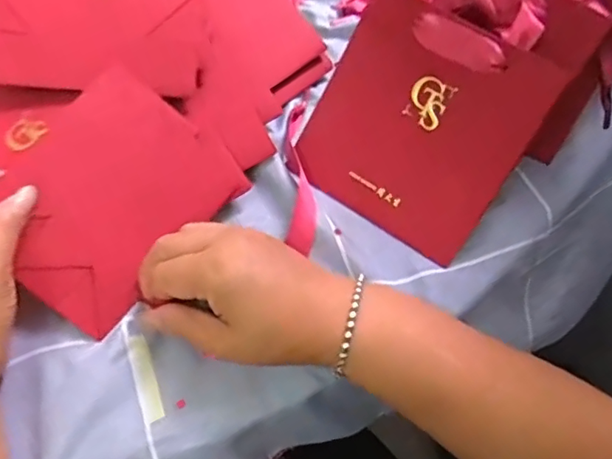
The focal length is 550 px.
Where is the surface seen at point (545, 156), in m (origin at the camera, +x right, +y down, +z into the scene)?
(0.182, -0.054, 0.424)

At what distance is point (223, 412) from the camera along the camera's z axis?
0.326m

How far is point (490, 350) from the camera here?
12.30 inches

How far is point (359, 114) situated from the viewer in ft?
1.294

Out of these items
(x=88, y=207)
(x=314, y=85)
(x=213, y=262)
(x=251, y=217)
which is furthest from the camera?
(x=314, y=85)

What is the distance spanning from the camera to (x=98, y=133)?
0.369 meters

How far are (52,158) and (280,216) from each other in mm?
151

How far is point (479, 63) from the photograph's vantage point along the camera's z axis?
358 mm

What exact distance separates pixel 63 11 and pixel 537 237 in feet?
1.170

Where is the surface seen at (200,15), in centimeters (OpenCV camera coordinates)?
(-7.1, -14.3, 39.4)

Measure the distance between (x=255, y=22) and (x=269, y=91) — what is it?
0.062 meters

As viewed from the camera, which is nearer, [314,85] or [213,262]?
[213,262]

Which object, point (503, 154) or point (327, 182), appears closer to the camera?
point (503, 154)

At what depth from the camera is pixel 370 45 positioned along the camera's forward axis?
38.5 cm

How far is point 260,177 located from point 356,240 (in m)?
0.083

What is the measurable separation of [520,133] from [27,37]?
1.070 ft

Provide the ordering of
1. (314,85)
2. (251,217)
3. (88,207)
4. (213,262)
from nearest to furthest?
1. (213,262)
2. (88,207)
3. (251,217)
4. (314,85)

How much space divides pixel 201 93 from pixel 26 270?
0.165m

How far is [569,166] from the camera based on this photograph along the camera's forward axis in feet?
1.381

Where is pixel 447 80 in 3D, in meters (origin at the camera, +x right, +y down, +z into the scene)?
(0.092, -0.096, 0.372)

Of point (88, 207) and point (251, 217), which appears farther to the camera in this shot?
point (251, 217)

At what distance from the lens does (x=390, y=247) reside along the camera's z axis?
1.265ft

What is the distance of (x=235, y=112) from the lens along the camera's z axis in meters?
0.402
